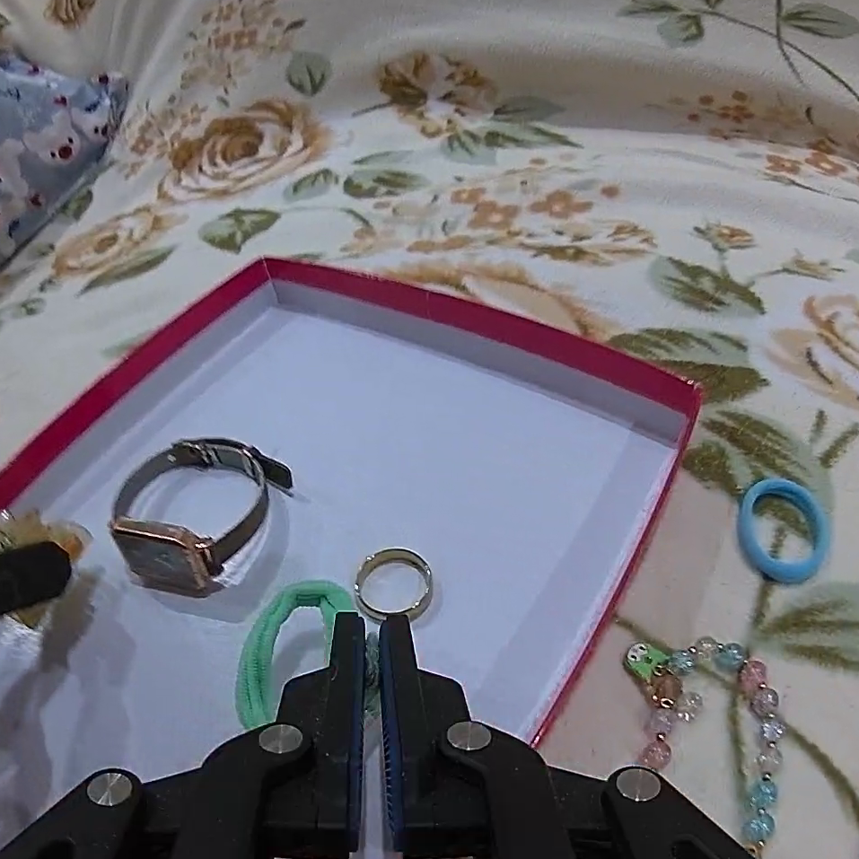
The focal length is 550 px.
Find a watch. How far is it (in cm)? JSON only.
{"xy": [165, 556], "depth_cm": 16.1}
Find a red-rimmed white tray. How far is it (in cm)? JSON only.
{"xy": [495, 442], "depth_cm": 18.4}
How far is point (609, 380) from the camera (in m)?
0.175
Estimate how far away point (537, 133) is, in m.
0.343
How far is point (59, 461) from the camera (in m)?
0.204
